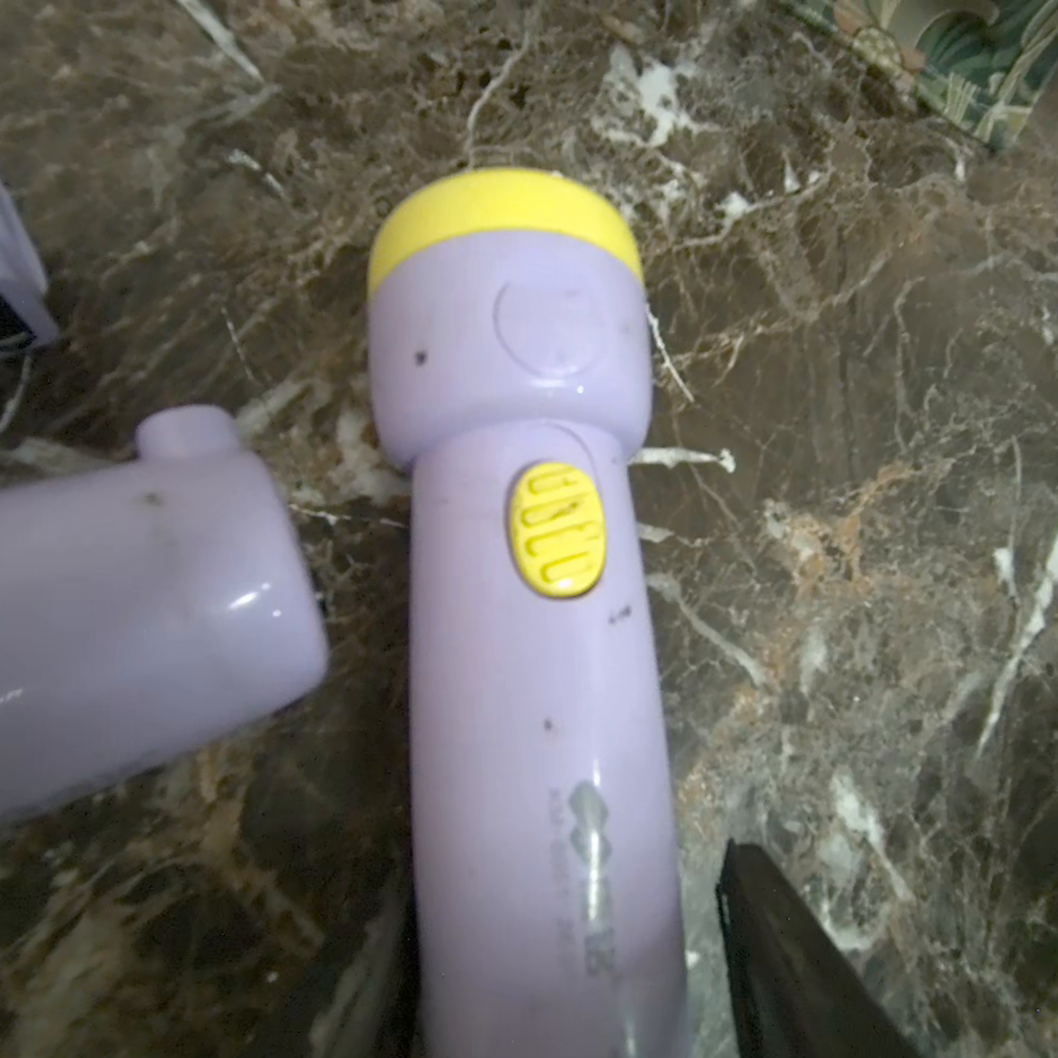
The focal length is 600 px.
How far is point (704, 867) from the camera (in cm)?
11.4
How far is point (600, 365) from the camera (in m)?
0.08
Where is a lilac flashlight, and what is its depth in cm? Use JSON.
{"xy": [539, 580], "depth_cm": 7.6}
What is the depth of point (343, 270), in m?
0.12
